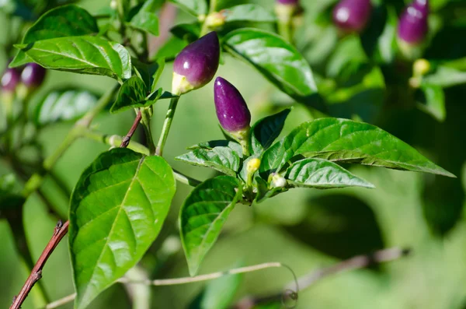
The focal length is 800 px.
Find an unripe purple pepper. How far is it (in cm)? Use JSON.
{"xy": [196, 64], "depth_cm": 24.1}
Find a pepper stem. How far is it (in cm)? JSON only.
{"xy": [166, 125], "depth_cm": 24.0}
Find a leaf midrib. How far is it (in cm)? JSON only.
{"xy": [113, 224], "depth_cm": 21.9}
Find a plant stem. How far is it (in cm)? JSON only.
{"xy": [137, 149], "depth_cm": 25.0}
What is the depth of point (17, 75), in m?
0.333
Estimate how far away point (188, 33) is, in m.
0.293
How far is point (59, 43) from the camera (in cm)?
23.8
